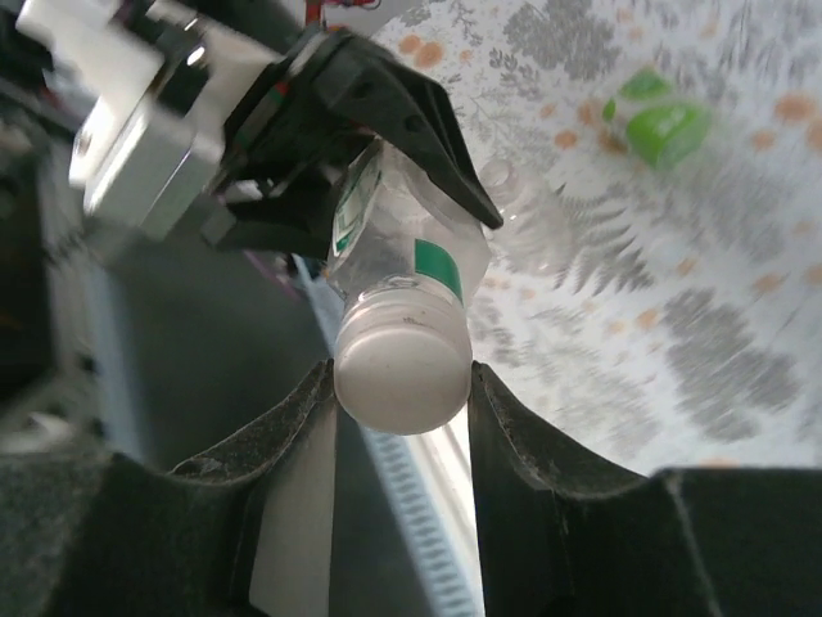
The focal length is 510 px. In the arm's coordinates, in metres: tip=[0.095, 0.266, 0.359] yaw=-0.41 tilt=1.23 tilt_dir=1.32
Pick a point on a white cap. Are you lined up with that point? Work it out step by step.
White cap: at (403, 359)
Spot straight below the gripper: (407, 371)
Error right in the picture ≈ 0.005 m
Error up in the picture ≈ 0.001 m
Picture right, in the arm's axes = (cos(yaw), sin(yaw)) = (cos(-0.41), sin(-0.41)) = (0.917, -0.399)
Picture up, in the arm's axes = (-sin(yaw), cos(yaw)) = (0.399, 0.917)
Move = error right * picture right + error up * picture up = 0.005 * (0.917, -0.399) + 0.001 * (0.399, 0.917) = (0.005, -0.001) m
New position = tip + move = (0.095, 0.266) + (0.005, -0.001) = (0.100, 0.265) m
Distance to move = sqrt(0.005^2 + (-0.001)^2) = 0.005 m
Lined up (within 0.02 m)? 0.005 < 0.02, so yes
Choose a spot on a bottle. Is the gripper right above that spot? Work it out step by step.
Bottle: at (409, 257)
Spot straight below the gripper: (407, 371)
Error right in the picture ≈ -0.006 m
Error up in the picture ≈ 0.043 m
Picture right, in the arm's axes = (cos(yaw), sin(yaw)) = (cos(-0.41), sin(-0.41)) = (0.917, -0.399)
Picture up, in the arm's axes = (-sin(yaw), cos(yaw)) = (0.399, 0.917)
Move = error right * picture right + error up * picture up = -0.006 * (0.917, -0.399) + 0.043 * (0.399, 0.917) = (0.012, 0.042) m
New position = tip + move = (0.095, 0.266) + (0.012, 0.042) = (0.107, 0.308) m
Distance to move = sqrt(0.012^2 + 0.042^2) = 0.044 m
Lined up (within 0.02 m)? 0.044 >= 0.02, so no
